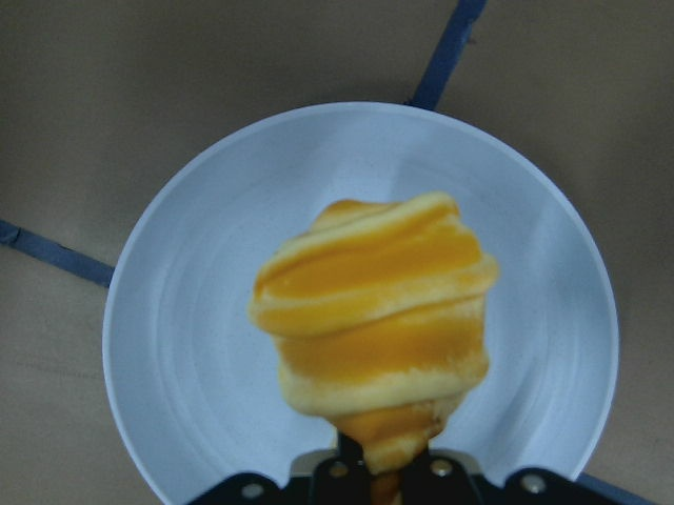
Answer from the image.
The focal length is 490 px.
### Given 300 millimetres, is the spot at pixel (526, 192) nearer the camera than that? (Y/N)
Y

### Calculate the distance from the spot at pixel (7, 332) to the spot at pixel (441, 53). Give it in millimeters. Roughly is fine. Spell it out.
two hundred twenty-four millimetres

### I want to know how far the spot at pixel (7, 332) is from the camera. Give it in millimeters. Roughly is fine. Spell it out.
two hundred twenty millimetres

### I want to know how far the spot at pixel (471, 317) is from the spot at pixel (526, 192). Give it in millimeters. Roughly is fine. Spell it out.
ninety-nine millimetres

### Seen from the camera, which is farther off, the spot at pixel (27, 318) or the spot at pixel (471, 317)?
the spot at pixel (27, 318)

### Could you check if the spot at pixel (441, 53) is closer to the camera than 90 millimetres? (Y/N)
N

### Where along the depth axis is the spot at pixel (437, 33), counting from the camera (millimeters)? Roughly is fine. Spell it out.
one hundred ninety-four millimetres

